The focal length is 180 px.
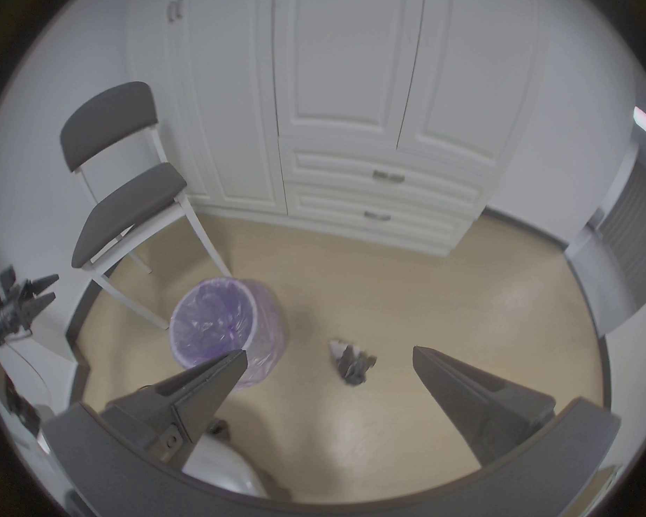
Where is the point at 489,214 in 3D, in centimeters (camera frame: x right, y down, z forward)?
(124.8, -33.6, 103.9)

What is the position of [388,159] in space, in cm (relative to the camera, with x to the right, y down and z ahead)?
(21.2, -32.4, 52.7)

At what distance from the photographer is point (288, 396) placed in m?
0.453

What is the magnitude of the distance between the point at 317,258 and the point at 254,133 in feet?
1.820

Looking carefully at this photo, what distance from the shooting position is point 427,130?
1.406ft

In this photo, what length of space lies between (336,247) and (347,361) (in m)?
0.527

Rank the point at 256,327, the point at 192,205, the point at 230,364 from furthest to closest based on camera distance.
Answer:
1. the point at 192,205
2. the point at 256,327
3. the point at 230,364

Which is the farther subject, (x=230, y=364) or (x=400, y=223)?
(x=400, y=223)

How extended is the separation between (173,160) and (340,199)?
0.873 metres

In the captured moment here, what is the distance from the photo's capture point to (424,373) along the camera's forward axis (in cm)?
7.6

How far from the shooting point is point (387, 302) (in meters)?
0.651

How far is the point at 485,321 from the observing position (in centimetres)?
58.1

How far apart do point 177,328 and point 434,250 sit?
1.004 meters

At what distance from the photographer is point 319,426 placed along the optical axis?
40.1 cm

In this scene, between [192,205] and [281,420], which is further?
[192,205]

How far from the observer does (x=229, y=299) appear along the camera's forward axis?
1.452ft

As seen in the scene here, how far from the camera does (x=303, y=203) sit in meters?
0.762

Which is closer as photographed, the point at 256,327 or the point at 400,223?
the point at 256,327

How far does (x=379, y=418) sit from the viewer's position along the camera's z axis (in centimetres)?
41.1

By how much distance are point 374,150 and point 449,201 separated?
1.104 feet

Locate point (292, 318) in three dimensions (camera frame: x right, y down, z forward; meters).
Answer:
(-0.105, 0.211, 0.613)

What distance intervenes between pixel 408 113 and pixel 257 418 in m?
0.992

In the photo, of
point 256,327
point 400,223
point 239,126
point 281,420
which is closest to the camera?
point 256,327
